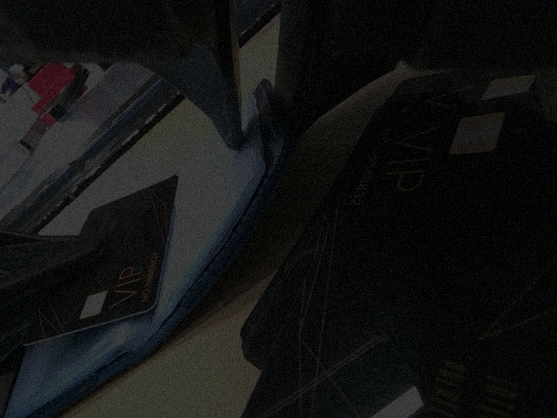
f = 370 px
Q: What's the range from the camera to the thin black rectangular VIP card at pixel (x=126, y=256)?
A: 14.4 cm.
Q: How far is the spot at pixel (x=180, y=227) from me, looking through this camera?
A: 14.1 cm.
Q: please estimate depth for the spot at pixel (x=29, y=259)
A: 14.4 cm.
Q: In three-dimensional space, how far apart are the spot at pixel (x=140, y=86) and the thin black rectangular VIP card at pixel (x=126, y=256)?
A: 30.3 cm.
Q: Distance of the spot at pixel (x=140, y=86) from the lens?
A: 39.1 cm.
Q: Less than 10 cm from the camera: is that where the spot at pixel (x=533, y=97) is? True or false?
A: True.
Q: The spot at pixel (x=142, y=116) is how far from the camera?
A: 31.6 cm.
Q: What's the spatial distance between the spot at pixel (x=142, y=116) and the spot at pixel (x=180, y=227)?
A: 21.3 cm.
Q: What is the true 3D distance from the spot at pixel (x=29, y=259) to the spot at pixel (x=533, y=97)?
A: 17.3 cm.
